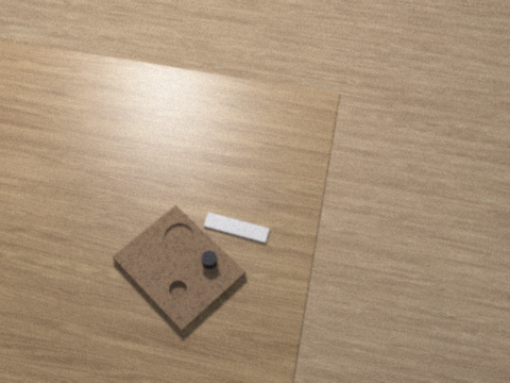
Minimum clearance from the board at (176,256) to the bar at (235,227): 0.008 m
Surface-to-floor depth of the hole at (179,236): 0.003 m
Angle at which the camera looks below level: 60 degrees
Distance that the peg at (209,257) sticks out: 0.014 m
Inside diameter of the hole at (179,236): 0.039 m
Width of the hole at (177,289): 0.023 m
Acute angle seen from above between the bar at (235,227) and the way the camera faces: 76 degrees
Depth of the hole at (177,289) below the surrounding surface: 0.007 m
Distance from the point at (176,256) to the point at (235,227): 0.088 m
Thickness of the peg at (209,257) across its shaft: 0.020 m
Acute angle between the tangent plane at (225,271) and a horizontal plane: 0 degrees
